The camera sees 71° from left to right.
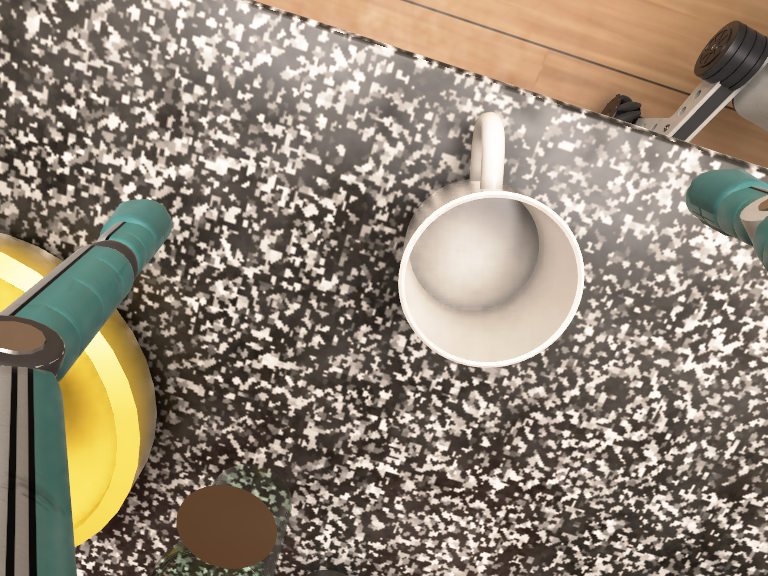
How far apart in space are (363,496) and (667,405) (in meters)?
0.223

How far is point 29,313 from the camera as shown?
9.0 cm

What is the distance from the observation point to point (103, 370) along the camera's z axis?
322 millimetres

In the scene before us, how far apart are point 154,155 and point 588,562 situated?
42.1 cm

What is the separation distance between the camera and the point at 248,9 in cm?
30.5

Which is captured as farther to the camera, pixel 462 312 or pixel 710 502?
pixel 710 502

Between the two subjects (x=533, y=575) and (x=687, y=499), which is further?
(x=533, y=575)

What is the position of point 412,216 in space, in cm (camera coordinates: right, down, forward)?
(1.8, -4.5, 33.5)

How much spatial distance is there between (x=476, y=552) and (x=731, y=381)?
0.219 m

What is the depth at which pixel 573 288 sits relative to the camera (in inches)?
10.46

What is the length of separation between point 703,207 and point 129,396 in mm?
318

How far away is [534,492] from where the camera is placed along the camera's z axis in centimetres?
39.0

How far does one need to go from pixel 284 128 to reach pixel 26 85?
157 millimetres

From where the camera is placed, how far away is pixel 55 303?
0.314 ft

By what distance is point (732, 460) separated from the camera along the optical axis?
0.374 meters

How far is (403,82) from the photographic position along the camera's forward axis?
31.2 centimetres

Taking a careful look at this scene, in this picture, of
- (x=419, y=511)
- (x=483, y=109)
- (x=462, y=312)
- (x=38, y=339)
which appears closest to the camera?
(x=38, y=339)

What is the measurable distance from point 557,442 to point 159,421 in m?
0.285

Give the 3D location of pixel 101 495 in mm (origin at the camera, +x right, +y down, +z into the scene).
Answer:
(-187, 137, 354)

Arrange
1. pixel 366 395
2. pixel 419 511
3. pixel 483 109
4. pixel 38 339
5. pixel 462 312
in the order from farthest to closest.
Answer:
1. pixel 419 511
2. pixel 366 395
3. pixel 462 312
4. pixel 483 109
5. pixel 38 339

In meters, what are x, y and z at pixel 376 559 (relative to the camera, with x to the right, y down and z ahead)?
(-0.006, 0.210, 0.415)

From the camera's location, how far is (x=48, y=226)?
348mm

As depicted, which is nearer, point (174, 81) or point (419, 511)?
point (174, 81)
